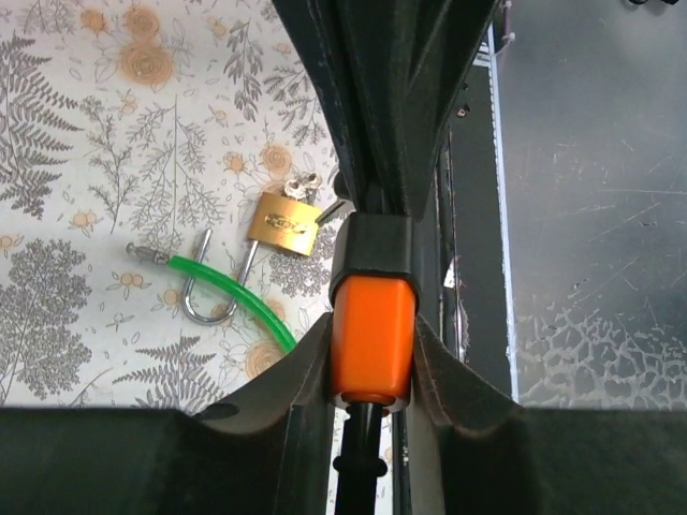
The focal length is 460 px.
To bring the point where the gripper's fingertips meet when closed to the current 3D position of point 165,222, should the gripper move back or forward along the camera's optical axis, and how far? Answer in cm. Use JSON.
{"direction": "forward", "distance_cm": 25.9}

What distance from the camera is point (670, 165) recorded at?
58.9 cm

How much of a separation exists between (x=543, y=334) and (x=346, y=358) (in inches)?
17.56

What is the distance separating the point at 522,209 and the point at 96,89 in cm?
43.4

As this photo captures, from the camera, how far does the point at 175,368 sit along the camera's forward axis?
1.268ft

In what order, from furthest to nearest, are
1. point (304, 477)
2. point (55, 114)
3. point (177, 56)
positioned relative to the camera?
point (177, 56) > point (55, 114) > point (304, 477)

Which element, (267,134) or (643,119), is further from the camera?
(643,119)

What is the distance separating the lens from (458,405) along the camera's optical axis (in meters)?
0.075

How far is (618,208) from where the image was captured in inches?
21.54

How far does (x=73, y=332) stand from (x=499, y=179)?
43.3 cm

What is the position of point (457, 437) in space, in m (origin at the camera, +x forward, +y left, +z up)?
(0.051, -0.013, -0.020)

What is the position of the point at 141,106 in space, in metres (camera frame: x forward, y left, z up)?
(0.423, 0.178, 0.133)

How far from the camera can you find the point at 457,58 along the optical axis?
0.399 feet

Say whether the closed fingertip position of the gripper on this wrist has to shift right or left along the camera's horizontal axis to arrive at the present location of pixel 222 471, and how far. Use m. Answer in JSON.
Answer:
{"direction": "left", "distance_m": 0.022}

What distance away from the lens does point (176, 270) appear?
15.80 inches

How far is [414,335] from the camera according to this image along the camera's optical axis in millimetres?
115

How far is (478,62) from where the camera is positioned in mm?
530

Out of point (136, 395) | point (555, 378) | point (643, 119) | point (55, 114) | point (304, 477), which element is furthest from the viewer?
point (643, 119)

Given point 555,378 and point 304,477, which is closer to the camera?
point 304,477

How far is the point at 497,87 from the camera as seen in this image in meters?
0.533

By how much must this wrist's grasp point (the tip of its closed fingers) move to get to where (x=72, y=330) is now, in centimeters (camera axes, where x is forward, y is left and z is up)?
(22.4, 21.9, -3.7)

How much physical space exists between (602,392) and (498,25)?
45.0cm

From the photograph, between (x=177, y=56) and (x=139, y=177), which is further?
(x=177, y=56)

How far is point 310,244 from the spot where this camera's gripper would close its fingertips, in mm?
276

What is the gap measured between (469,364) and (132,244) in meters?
0.325

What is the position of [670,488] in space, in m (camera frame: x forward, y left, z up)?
(0.028, -0.022, -0.015)

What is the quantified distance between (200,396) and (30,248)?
176mm
